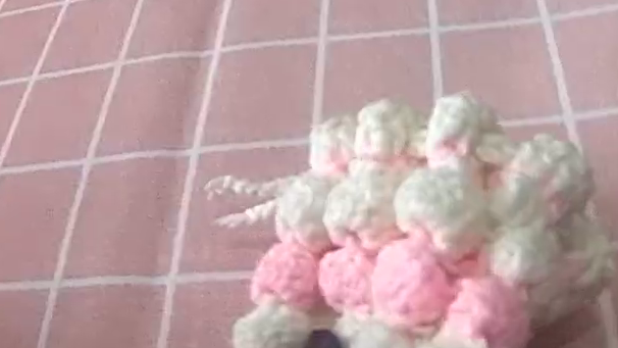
Operator: I need to know whether the pink ball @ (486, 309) is too wide for fingers that open to 3.2 cm. Is it?
A) Yes
B) No
Robot: B)
Operator: In which direction, left or right, would the pink ball need to slide to be horizontally centred in this wrist-camera image?
A) left
B) right
Robot: A)
